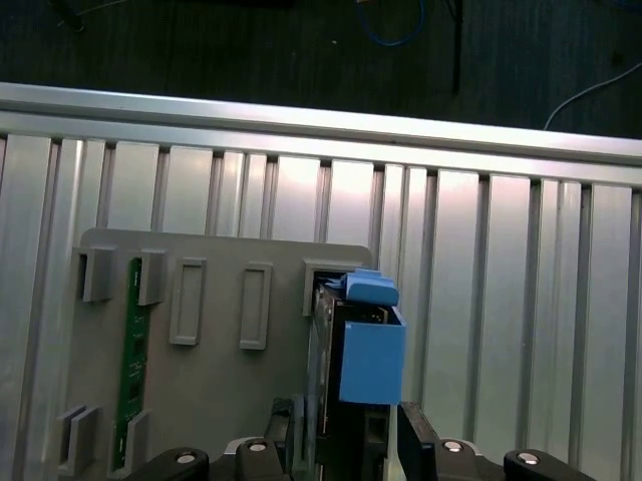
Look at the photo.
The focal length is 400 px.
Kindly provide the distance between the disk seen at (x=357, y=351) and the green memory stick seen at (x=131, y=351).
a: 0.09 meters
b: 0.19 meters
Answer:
b
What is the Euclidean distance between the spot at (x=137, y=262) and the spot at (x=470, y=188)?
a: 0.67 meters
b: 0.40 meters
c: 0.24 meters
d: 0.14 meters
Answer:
c
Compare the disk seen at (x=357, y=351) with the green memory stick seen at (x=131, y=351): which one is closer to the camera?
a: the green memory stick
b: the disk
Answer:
b
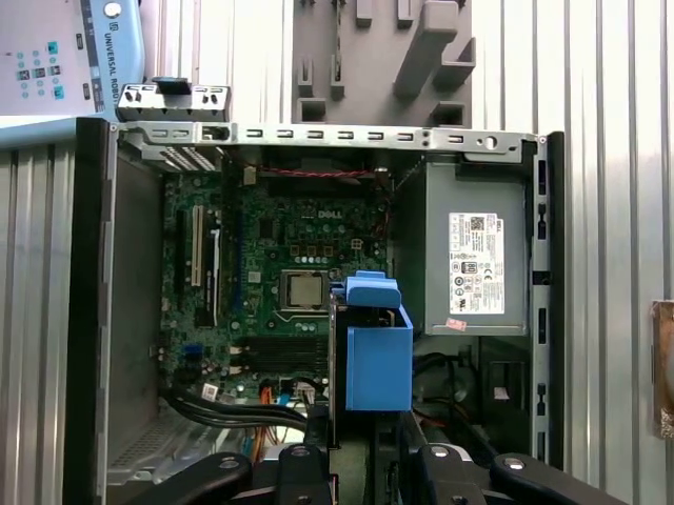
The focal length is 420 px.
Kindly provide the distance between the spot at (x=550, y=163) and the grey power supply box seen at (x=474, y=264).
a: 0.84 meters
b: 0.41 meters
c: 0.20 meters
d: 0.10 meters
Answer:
d
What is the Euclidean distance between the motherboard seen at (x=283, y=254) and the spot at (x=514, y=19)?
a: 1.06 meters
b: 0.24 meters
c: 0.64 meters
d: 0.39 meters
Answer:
d
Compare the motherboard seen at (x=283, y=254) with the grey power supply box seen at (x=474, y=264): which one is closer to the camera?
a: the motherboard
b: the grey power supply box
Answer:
b
